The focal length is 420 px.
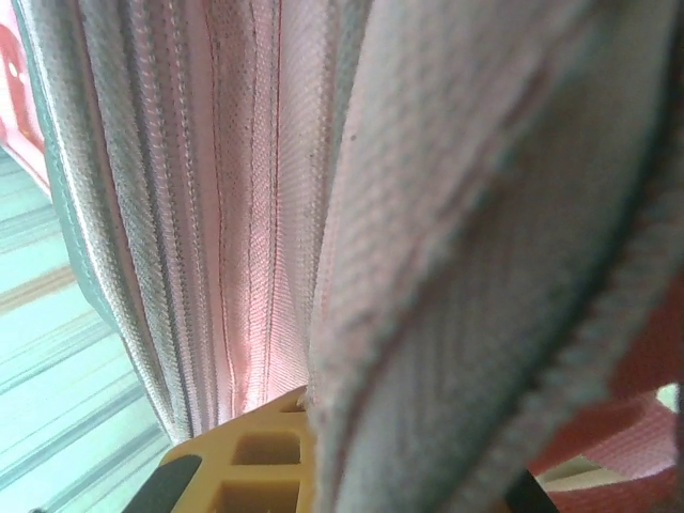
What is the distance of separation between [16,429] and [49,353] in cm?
10.7

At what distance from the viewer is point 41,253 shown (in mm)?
661

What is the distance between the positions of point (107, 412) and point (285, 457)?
70.9 centimetres

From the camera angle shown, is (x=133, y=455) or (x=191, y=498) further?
(x=133, y=455)

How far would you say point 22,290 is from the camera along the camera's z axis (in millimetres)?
636

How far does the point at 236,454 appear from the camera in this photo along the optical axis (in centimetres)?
6.5

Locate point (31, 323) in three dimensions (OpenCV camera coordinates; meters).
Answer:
(-0.466, 0.105, 0.630)

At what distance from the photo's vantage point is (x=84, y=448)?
62.4cm

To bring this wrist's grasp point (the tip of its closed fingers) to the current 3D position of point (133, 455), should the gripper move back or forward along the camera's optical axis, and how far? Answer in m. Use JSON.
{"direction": "forward", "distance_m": 0.560}

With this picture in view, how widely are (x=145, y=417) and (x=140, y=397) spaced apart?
0.110 ft

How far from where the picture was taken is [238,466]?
0.201 ft

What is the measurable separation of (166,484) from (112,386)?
2.354 feet

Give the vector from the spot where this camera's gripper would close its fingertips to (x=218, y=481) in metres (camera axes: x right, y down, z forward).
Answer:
(-0.017, -0.003, -0.036)

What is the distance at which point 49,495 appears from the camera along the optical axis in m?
0.590

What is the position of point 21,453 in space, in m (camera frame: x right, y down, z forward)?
(-0.445, 0.280, 0.585)

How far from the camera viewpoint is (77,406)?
2.076 feet

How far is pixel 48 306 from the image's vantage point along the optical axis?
648 millimetres

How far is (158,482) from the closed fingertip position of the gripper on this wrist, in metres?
0.045

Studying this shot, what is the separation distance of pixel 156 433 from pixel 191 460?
0.725 meters

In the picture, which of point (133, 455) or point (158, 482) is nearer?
point (158, 482)

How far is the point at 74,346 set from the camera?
651 mm

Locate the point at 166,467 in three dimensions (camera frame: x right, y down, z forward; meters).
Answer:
(-0.025, 0.031, 0.060)

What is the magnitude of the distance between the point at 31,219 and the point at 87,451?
37.1 centimetres
